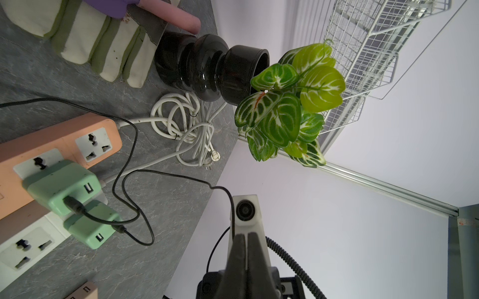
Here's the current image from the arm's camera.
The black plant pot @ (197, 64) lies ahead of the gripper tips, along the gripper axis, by 22.5 cm.
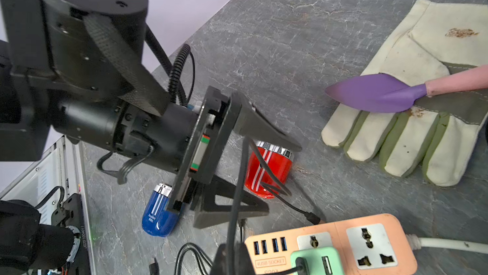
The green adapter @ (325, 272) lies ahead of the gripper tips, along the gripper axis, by 5.2 cm.
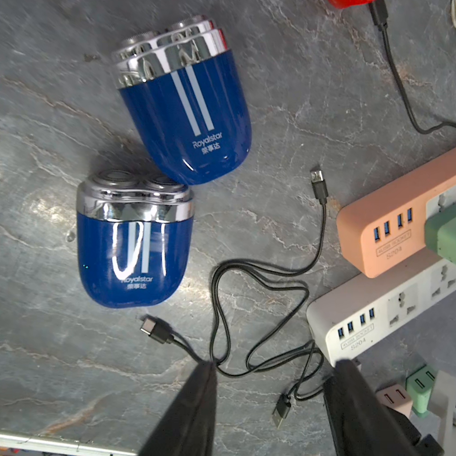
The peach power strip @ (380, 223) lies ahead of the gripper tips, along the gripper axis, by 12.7 cm.
